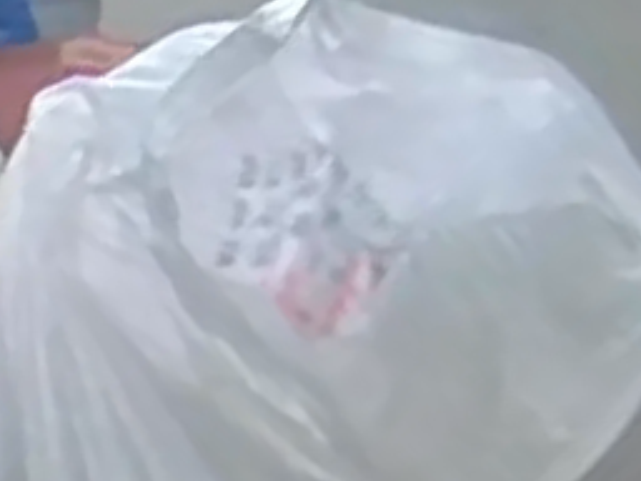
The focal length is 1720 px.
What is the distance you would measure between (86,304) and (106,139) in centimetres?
8.9

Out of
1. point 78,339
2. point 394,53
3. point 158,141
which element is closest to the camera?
point 158,141

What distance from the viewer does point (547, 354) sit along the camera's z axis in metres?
0.912

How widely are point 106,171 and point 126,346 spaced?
0.095 meters

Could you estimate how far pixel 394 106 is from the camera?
0.969m

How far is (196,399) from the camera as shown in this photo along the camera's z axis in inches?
34.95

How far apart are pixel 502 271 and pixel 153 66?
22.0 cm

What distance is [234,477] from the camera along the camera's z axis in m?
0.863

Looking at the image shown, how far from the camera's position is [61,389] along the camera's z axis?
0.863 metres

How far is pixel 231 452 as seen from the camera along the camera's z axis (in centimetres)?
87.4

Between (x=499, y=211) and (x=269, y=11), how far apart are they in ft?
0.639

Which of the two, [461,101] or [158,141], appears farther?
[461,101]

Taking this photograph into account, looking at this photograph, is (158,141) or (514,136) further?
(514,136)

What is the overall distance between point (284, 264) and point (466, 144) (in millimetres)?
147

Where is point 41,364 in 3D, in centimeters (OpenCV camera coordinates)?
(-14.2, 6.3, 86.9)

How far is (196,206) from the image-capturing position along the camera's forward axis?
94.4 centimetres

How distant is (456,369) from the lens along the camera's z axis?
903 mm

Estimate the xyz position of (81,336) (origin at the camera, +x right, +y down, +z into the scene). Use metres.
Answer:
(-0.120, 0.049, 0.859)

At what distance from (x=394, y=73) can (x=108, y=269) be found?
197 mm

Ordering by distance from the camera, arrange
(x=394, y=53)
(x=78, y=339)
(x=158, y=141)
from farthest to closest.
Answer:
(x=394, y=53)
(x=78, y=339)
(x=158, y=141)

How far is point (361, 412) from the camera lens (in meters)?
0.877

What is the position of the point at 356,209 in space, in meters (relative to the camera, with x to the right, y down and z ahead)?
(0.021, -0.018, 0.987)

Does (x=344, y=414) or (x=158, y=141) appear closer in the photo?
(x=158, y=141)
